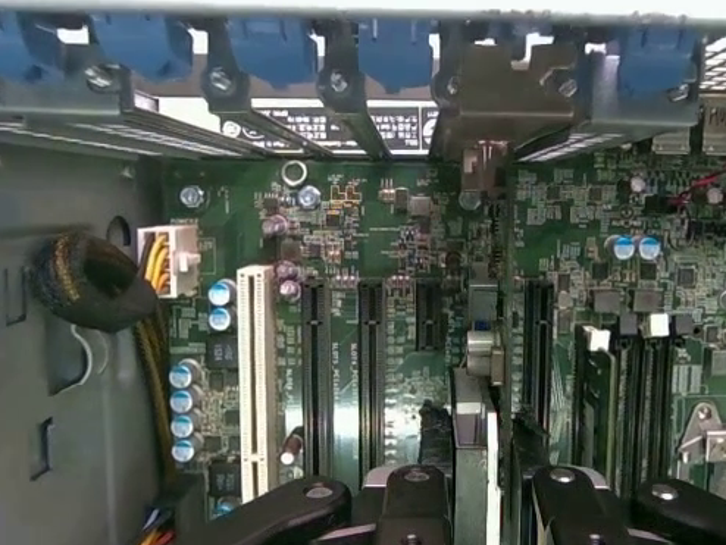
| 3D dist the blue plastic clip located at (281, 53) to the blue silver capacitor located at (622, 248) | 15.3cm. |
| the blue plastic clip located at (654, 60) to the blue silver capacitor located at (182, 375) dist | 18.6cm. |
